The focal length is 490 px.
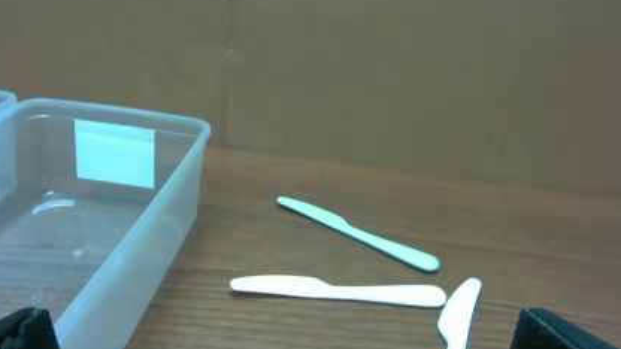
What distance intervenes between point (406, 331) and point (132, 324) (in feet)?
0.658

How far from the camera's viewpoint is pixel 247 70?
600 mm

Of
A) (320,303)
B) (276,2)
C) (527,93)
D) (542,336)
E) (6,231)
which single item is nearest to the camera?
(542,336)

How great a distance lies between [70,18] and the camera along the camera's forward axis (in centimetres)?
57.5

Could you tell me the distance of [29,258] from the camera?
0.389m

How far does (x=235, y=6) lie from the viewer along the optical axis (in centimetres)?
56.6

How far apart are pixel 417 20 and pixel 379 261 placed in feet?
0.950

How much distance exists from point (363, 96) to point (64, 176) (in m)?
0.356

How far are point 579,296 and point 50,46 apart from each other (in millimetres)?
647

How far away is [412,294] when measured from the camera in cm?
41.1

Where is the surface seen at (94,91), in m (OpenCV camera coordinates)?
(-0.285, -0.110, 0.617)

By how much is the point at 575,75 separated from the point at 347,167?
289 mm

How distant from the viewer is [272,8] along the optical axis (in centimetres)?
56.6

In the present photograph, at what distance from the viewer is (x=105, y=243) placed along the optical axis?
1.385ft

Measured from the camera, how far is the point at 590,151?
627 millimetres

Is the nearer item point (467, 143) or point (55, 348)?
point (55, 348)

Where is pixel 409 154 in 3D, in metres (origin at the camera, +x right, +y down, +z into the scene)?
(0.128, -0.027, 0.640)

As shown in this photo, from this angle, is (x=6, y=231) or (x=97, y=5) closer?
(x=6, y=231)

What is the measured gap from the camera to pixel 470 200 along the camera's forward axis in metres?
0.583

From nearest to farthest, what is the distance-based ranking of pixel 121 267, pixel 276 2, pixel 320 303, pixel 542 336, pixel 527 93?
1. pixel 542 336
2. pixel 121 267
3. pixel 320 303
4. pixel 276 2
5. pixel 527 93

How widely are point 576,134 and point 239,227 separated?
1.431ft

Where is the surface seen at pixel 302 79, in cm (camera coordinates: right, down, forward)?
(-1.1, -11.9, 60.2)

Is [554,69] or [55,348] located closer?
[55,348]
